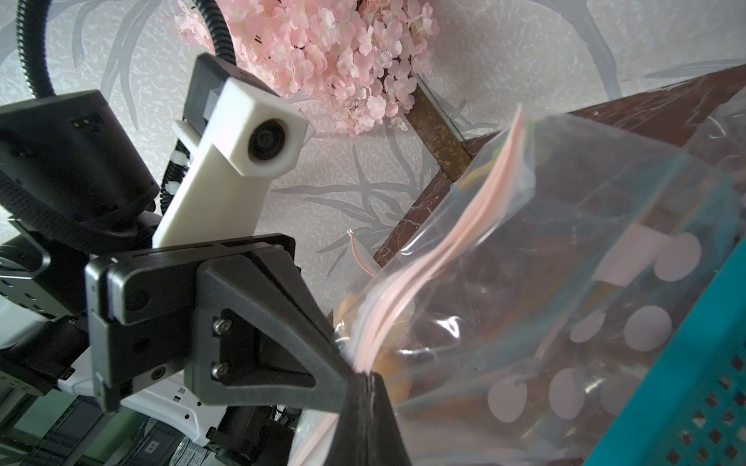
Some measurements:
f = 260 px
Q: how far are the fingertips from the teal basket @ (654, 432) (inches)? Just the number.
Answer:
5.5
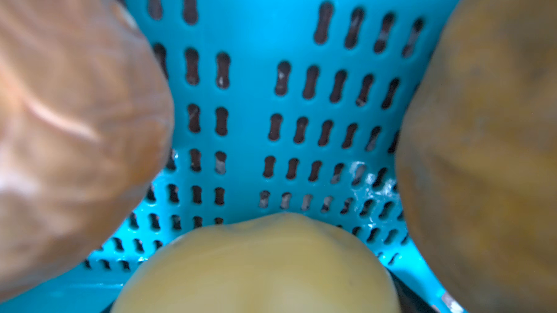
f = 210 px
Q: how far are the fingertips from the teal basket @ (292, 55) (inches)? Just the number.
Answer:
3.4
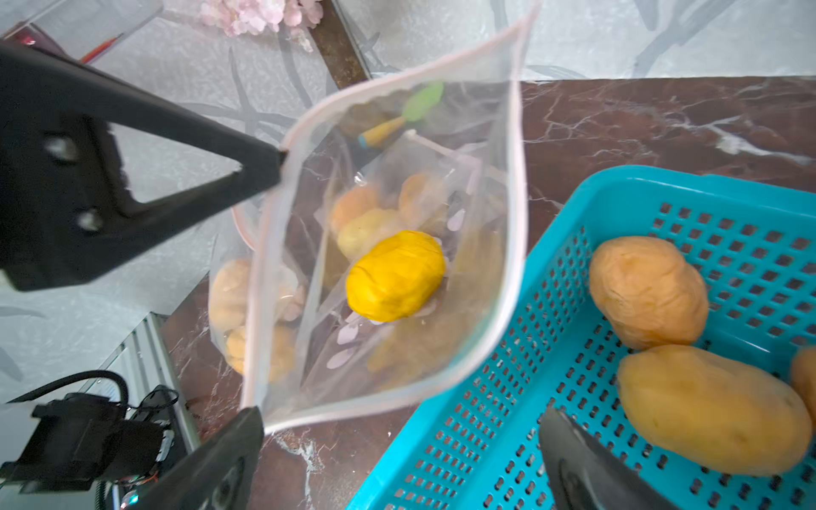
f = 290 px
Q: how far are the fingertips from the teal basket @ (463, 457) (inches)? Just the number.
Answer:
6.5
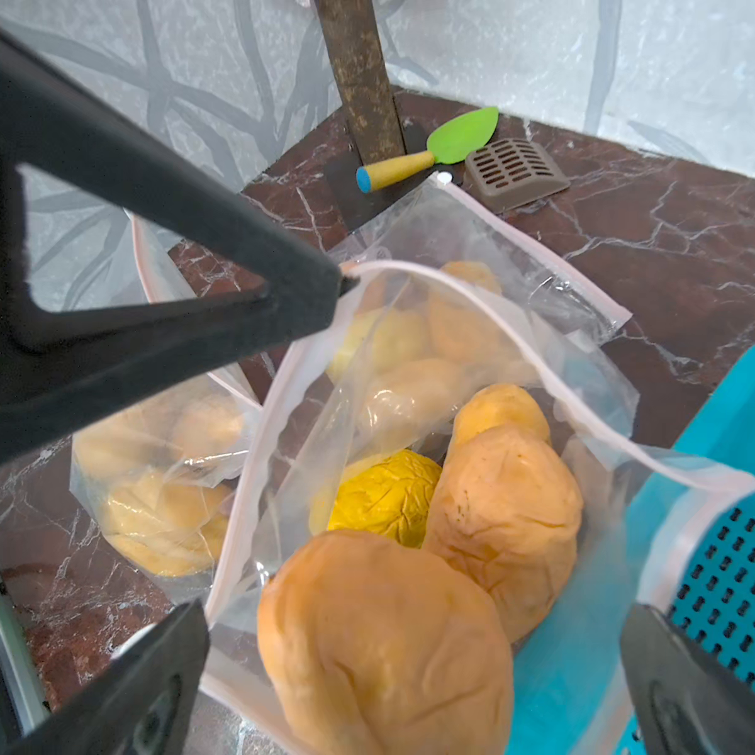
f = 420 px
Q: how far are the fingertips from the wrinkled yellow potato @ (502, 404) (inches)? Just the number.
Answer:
5.8
